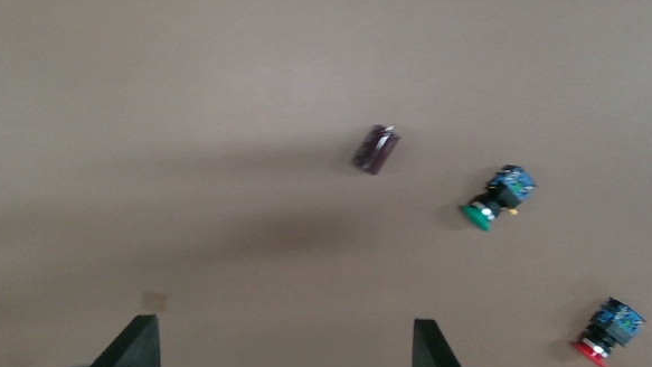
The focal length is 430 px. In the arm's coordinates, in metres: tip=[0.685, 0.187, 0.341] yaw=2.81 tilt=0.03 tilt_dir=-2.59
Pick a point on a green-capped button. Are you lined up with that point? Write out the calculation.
Green-capped button: at (492, 201)
Spot straight below the gripper: (301, 193)
Error right in the picture ≈ 0.216 m
Error up in the picture ≈ -0.010 m
Picture right, in the arm's axes = (cos(yaw), sin(yaw)) = (cos(2.81), sin(2.81)) = (-0.946, 0.326)
Picture up, in the arm's axes = (-sin(yaw), cos(yaw)) = (-0.326, -0.946)
Move = error right · picture right + error up · picture up = 0.216 · (-0.946, 0.326) + (-0.010) · (-0.326, -0.946) = (-0.201, 0.080) m
Target = tip + move = (0.685, 0.187) + (-0.201, 0.080) = (0.484, 0.267) m
Length of the move = √((-0.201)² + 0.080²) = 0.216 m
Lined up (within 0.02 m)? 0.216 ≥ 0.02, so no
